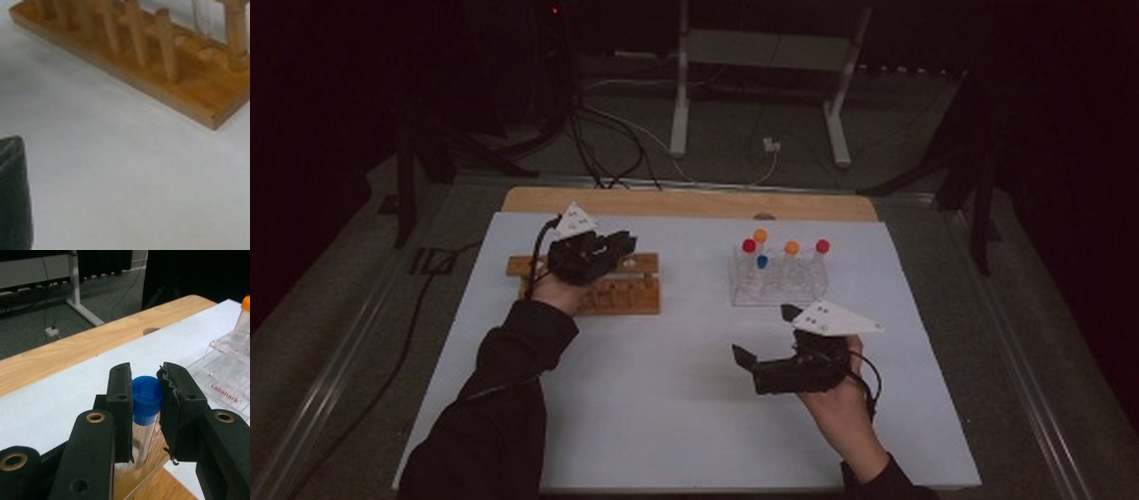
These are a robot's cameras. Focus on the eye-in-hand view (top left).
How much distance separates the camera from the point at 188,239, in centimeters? around 26.8 cm
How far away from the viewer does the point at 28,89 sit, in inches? around 15.7 in
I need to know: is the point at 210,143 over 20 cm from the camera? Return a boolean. true
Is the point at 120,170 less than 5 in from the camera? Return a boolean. false
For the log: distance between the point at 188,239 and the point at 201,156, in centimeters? around 6.3 cm
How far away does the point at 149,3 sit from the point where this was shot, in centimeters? around 46.1 cm
